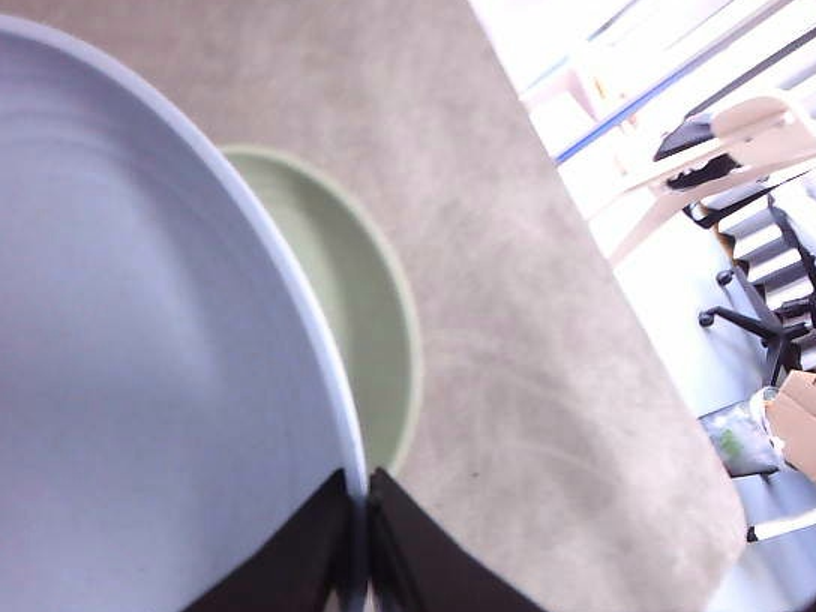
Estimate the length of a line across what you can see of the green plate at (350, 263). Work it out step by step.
Real span ≈ 13.1 cm
Edges: (287, 155), (413, 429)
Apparent span = √((413 − 287)² + (429 − 155)²) = 302 px
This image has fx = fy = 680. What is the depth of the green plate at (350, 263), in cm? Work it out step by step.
Depth = focal length × real span ÷ apparent span = 680 × 13.1 ÷ 302 = 29.5 cm
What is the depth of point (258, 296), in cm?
14.1
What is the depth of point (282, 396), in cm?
14.6
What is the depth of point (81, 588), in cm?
16.9
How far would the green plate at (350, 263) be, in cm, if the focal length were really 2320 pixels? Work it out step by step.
Depth = focal length × real span ÷ apparent span = 2320 × 13.1 ÷ 302 = 100.6 cm
